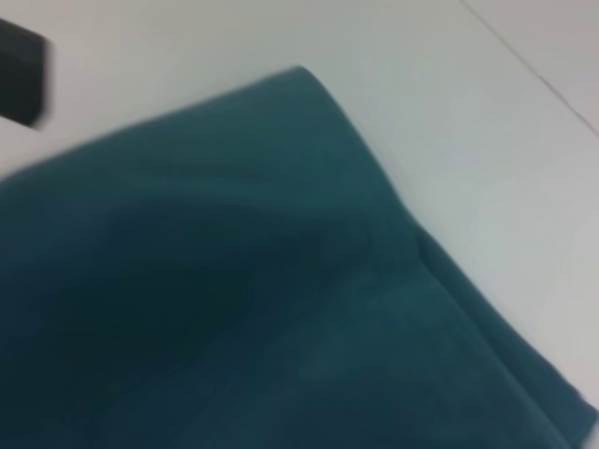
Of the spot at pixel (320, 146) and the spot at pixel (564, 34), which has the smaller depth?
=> The spot at pixel (320, 146) sits closer.
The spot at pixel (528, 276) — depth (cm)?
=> 29 centimeters, roughly.
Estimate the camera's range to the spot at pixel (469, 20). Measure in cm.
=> It's 37 centimeters away.
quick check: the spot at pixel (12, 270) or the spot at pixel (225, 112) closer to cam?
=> The spot at pixel (12, 270) is the nearer one.
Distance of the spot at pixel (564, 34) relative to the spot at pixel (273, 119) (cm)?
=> Approximately 23 centimeters.
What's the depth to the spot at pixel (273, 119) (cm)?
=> The spot at pixel (273, 119) sits about 30 centimeters away.
